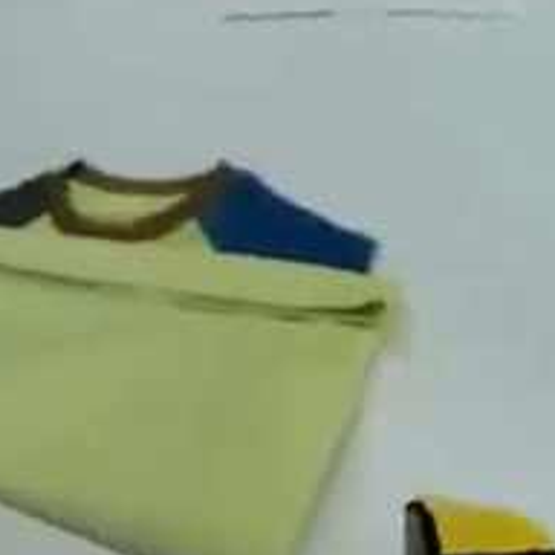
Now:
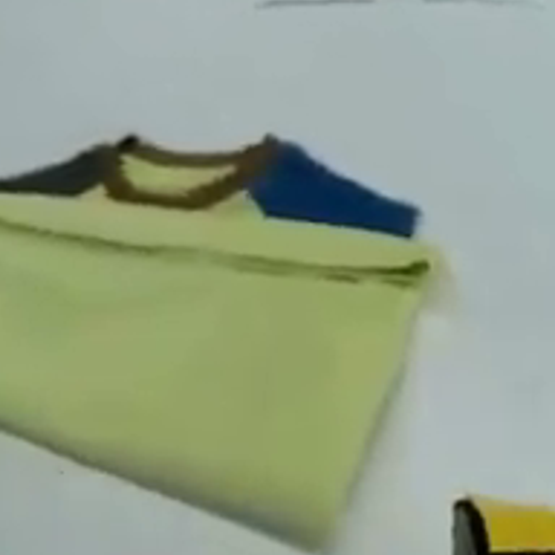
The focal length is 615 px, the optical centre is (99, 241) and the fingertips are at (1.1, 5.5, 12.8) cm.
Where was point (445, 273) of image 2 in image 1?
[404, 310]
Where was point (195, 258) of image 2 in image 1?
[142, 295]
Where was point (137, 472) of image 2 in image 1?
[79, 523]
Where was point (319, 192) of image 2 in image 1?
[272, 223]
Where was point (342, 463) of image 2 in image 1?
[292, 515]
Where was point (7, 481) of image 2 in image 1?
out of view
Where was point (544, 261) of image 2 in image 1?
[511, 293]
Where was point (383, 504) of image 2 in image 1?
[335, 553]
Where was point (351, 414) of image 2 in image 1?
[301, 463]
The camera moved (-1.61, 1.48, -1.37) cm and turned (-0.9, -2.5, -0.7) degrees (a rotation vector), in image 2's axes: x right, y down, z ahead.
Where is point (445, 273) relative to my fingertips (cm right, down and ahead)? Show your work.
Same point in image 1: (404, 310)
Lens distortion: too large to triangulate
Estimated depth ≈ 27.4 cm
Right of the camera ≈ 17.4 cm
Down from the camera ≈ 1.6 cm
Offset = (right, down, depth) - fingertips = (17.4, 1.6, 27.4) - (1.1, 5.5, 12.8) = (16.3, -3.9, 14.6) cm
Between the fingers? no
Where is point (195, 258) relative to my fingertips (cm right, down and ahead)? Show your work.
Same point in image 1: (142, 295)
Lens distortion: small
Without the rotation = (142, 295) rotated by (0.9, 2.5, 0.7) degrees = (168, 286)
Disparity in y = 286 - 258 = 28 px
Pixels from centre = 286 - 241 = 45 px
Depth = (focal length * move down - pixels from centre * move ahead) / disparity = (615 * 1.48 - 45 * (-1.37)) / 28 = (910.2 - (-61.65)) / 28 = 971.85 / 28 = 34.7 cm
Right of the camera = (x - centre x) * depth / focal length = (195 - 99) * 34.7 / 615 = 5.4 cm
Down from the camera = (y - centre y) * depth / focal length = (258 - 241) * 34.7 / 615 = 1.0 cm
Offset = (right, down, depth) - fingertips = (5.4, 1.0, 34.7) - (1.1, 5.5, 12.8) = (4.3, -4.5, 21.9) cm
Between the fingers? no
